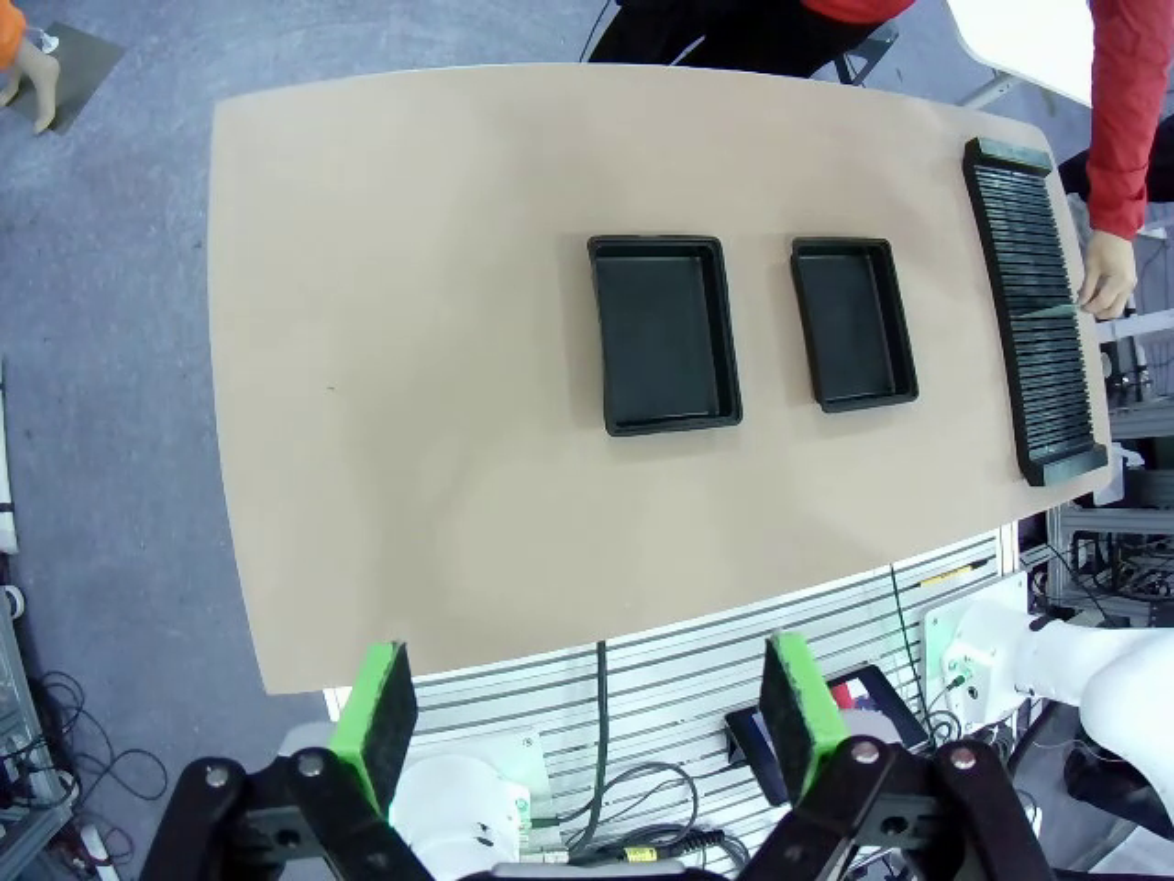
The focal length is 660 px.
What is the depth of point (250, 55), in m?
1.32
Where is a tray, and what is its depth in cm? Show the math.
Location: (670, 368)
Endpoints: (656, 237), (674, 431)
Apparent size = √((674 − 656)² + (431 − 237)²) = 195 px
Actual size ≈ 19.1 cm
Depth = focal length × actual size ÷ apparent size = 660 × 19.1 ÷ 195 = 64.6 cm
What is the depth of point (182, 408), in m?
1.30
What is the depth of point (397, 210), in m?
0.59
